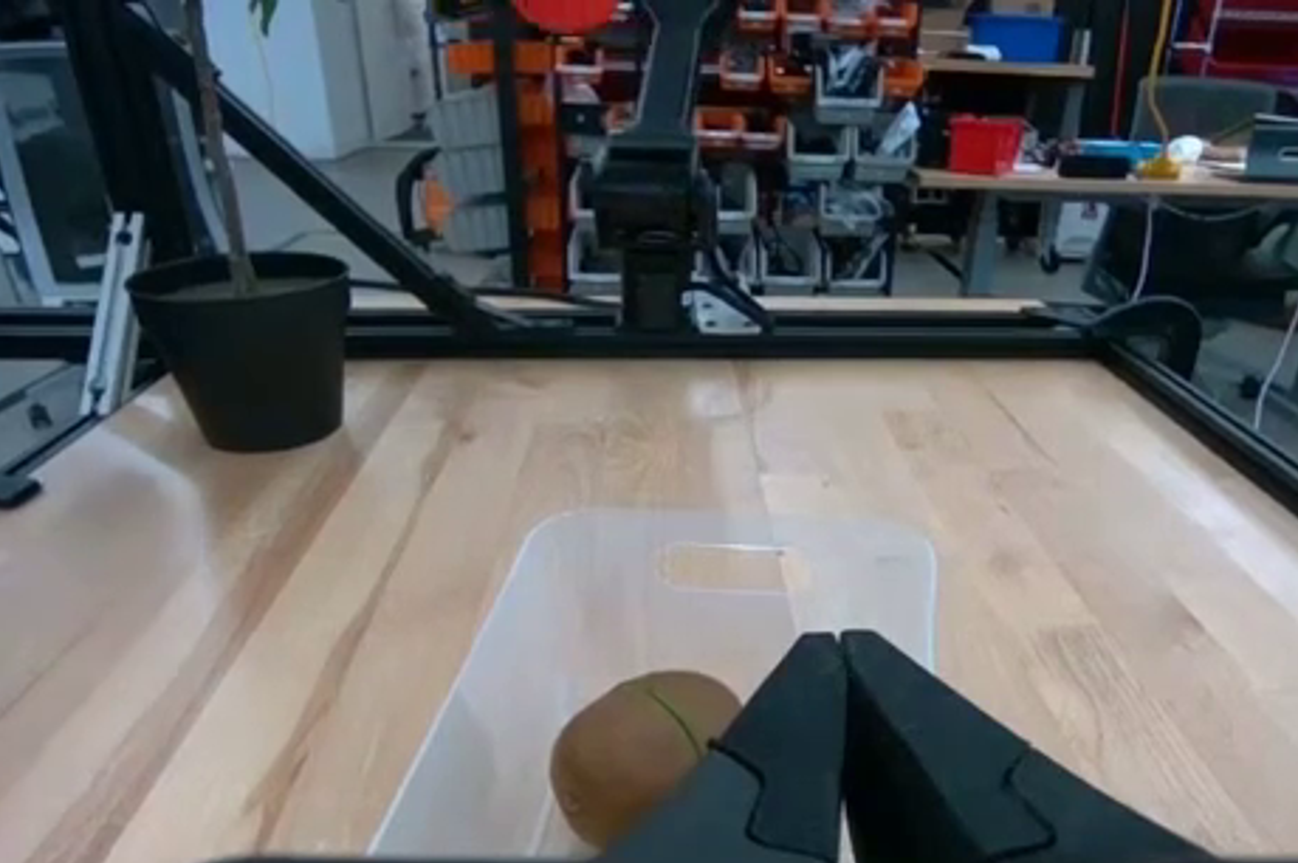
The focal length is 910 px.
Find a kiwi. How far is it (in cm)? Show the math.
Location: (633, 743)
Opposite edges: (564, 813), (702, 675)
Apparent span = √((702 − 564)² + (813 − 675)²) = 195 px
True span ≈ 6.2 cm
Distance = focal length × true span ÷ apparent span = 910 × 6.2 ÷ 195 = 28.9 cm
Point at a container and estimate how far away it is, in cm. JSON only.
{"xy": [1020, 46], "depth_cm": 350.4}
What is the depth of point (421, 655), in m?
0.38
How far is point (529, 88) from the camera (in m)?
2.35
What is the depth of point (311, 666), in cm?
37.2
